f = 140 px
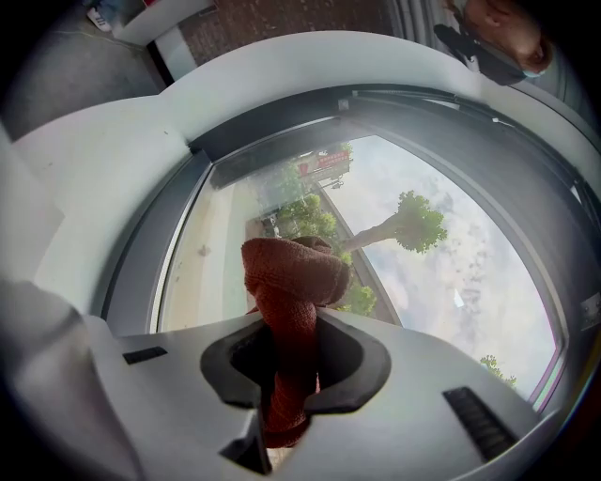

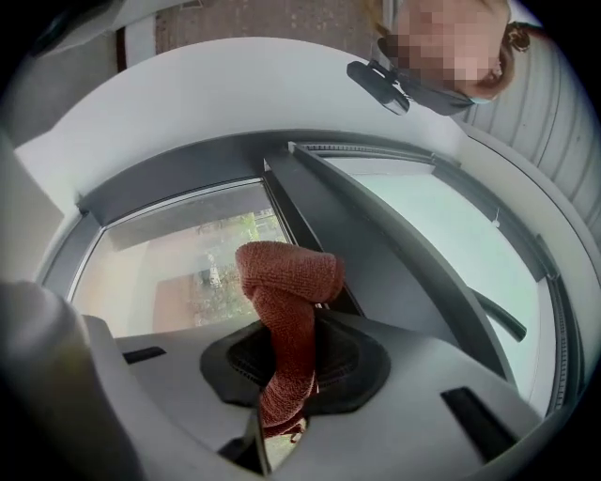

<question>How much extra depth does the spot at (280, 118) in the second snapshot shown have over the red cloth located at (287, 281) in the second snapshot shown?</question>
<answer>roughly 246 millimetres</answer>
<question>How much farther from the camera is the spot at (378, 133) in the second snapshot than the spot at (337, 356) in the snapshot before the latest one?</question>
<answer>372 millimetres</answer>
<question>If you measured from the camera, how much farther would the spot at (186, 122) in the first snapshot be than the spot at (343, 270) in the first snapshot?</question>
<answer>roughly 297 millimetres</answer>
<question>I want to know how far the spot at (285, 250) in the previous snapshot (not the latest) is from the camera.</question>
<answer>roughly 85 millimetres</answer>
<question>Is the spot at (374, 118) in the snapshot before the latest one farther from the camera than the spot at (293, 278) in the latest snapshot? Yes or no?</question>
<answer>yes</answer>
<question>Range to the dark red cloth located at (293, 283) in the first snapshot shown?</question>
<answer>roughly 79 millimetres</answer>
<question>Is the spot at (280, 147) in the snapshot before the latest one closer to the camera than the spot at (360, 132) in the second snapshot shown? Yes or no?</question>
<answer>no</answer>
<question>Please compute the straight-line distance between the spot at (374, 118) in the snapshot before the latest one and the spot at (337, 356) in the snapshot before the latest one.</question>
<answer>roughly 546 millimetres</answer>
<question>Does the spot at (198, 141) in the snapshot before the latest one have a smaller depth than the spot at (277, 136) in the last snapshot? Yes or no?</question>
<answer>no</answer>
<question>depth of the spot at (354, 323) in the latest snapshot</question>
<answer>roughly 68 millimetres</answer>
